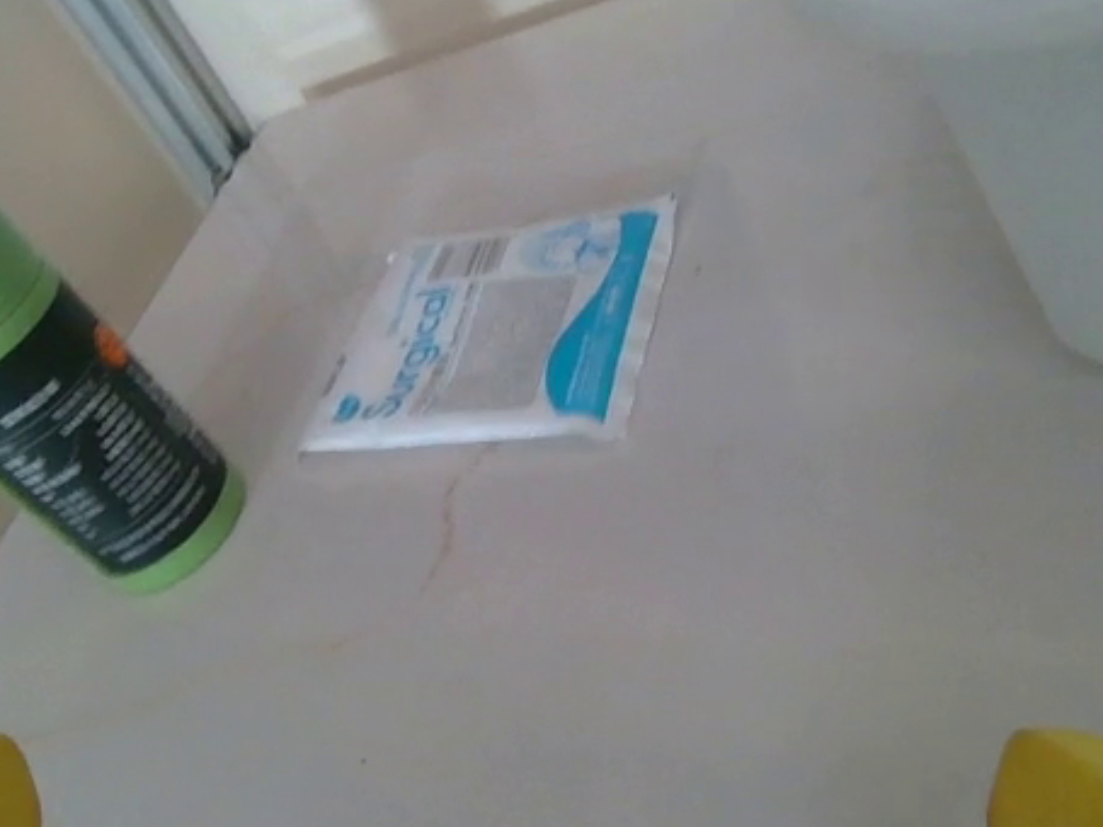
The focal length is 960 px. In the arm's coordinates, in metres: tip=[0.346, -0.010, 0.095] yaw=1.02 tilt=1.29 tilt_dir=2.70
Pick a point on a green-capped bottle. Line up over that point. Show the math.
Green-capped bottle: pixel (32, 394)
Where the gripper would land: below the picture
Error right in the picture ≈ -0.125 m
Error up in the picture ≈ 0.127 m
Picture right, in the arm's axes = (cos(yaw), sin(yaw)) = (cos(1.02), sin(1.02)) = (0.523, 0.852)
Picture up, in the arm's axes = (-sin(yaw), cos(yaw)) = (-0.852, 0.523)
Move = error right * picture right + error up * picture up = -0.125 * (0.523, 0.852) + 0.127 * (-0.852, 0.523) = (-0.174, -0.040) m
New position = tip + move = (0.346, -0.010) + (-0.174, -0.040) = (0.172, -0.050) m
Length of the move = sqrt((-0.174)^2 + (-0.040)^2) = 0.179 m
Lined up to begin with (within 0.02 m)? 0.179 >= 0.02, so no
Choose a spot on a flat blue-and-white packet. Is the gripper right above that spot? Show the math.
Flat blue-and-white packet: pixel (498, 328)
Where the gripper would land: below the picture
Error right in the picture ≈ -0.031 m
Error up in the picture ≈ 0.180 m
Picture right, in the arm's axes = (cos(yaw), sin(yaw)) = (cos(1.02), sin(1.02)) = (0.523, 0.852)
Picture up, in the arm's axes = (-sin(yaw), cos(yaw)) = (-0.852, 0.523)
Move = error right * picture right + error up * picture up = -0.031 * (0.523, 0.852) + 0.180 * (-0.852, 0.523) = (-0.170, 0.068) m
New position = tip + move = (0.346, -0.010) + (-0.170, 0.068) = (0.176, 0.058) m
Length of the move = sqrt((-0.170)^2 + 0.068^2) = 0.183 m
Lined up (within 0.02 m)? 0.183 >= 0.02, so no
